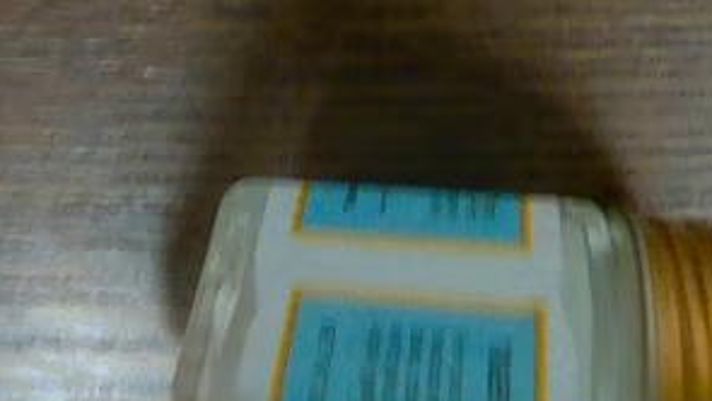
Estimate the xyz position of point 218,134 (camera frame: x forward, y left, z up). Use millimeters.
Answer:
(101, 17, 8)

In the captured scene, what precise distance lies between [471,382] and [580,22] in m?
0.04

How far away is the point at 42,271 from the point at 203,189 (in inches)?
1.08

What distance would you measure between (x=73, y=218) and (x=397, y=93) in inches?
1.86

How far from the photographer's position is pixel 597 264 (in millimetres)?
75

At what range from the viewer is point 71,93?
0.10 m

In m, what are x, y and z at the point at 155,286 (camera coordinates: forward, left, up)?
(0.111, 0.027, -0.012)

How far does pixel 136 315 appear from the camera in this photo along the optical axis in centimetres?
11.4

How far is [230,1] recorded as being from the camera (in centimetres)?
9.4

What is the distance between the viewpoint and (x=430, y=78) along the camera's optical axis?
9.4 centimetres

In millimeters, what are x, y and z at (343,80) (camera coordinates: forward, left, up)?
(96, 1, 15)

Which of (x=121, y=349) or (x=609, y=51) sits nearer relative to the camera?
(x=609, y=51)

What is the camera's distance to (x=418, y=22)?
0.09 m

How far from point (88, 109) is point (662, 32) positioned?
0.07 m

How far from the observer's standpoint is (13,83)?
0.10 metres

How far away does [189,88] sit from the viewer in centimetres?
9.9

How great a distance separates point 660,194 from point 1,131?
0.279 ft

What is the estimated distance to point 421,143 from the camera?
0.10 m

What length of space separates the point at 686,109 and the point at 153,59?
0.07m

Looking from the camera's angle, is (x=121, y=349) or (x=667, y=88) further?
(x=121, y=349)
